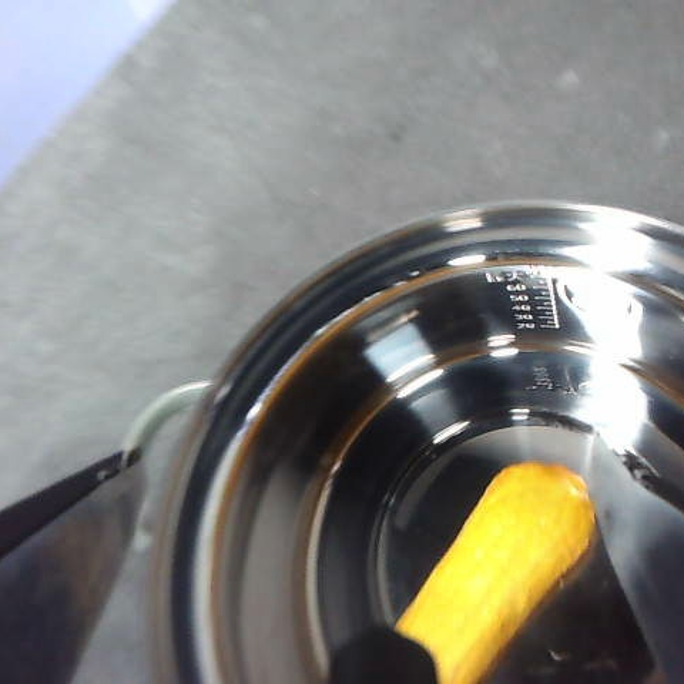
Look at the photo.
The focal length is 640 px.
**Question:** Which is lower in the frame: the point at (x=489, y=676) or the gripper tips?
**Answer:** the point at (x=489, y=676)

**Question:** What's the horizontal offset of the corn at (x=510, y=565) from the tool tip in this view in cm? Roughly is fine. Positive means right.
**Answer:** 5

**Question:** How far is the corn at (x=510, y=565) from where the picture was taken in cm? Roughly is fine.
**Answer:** 23

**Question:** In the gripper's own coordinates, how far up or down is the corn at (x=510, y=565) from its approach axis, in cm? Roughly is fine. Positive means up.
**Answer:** -9

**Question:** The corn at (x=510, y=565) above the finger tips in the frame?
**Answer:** no

